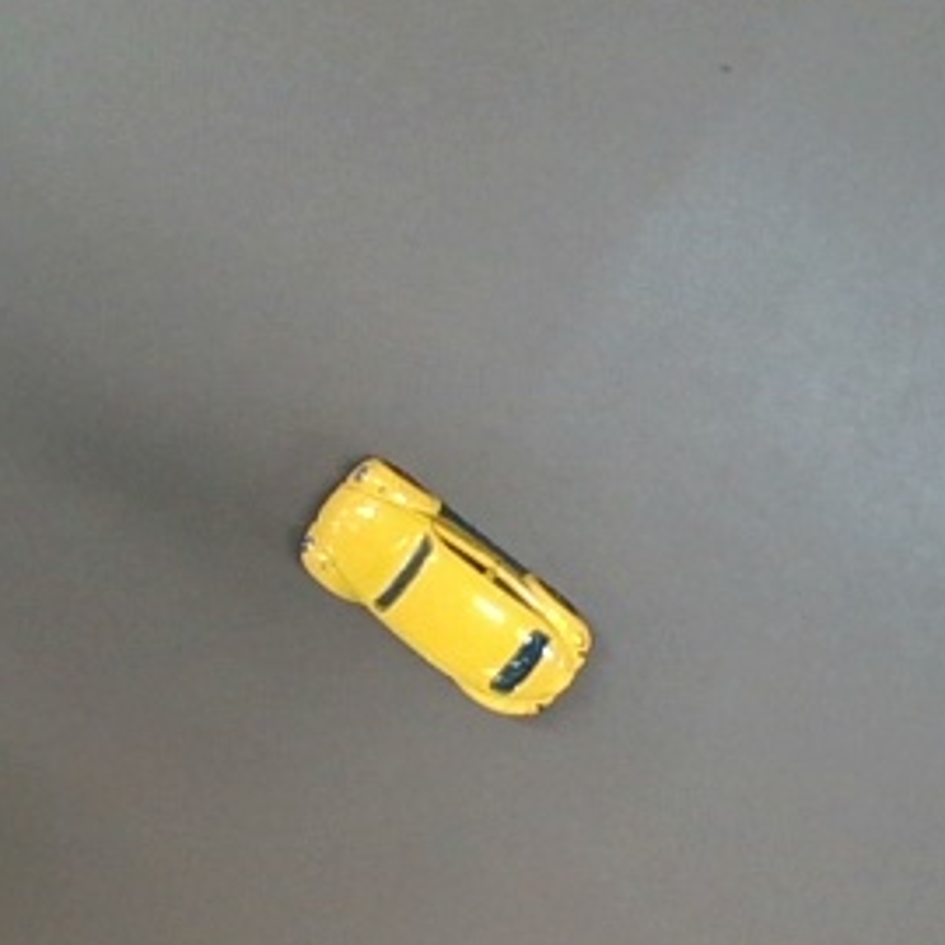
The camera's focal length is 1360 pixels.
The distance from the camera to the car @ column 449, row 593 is 44 cm.
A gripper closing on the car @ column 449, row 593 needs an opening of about 4 cm.
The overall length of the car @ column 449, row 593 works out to 10 cm.
